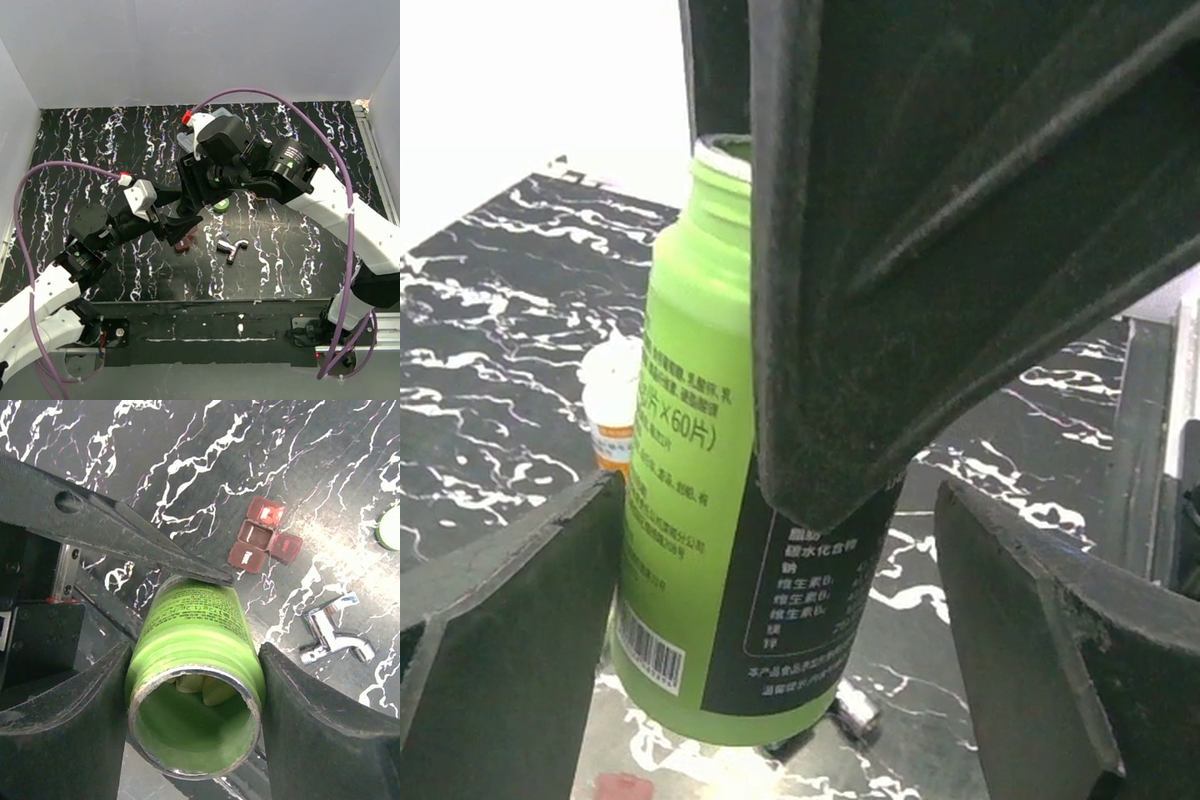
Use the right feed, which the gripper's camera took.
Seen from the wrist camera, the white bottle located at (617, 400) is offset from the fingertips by 10.6 centimetres left.
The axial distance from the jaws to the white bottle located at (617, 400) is 21.2 centimetres.
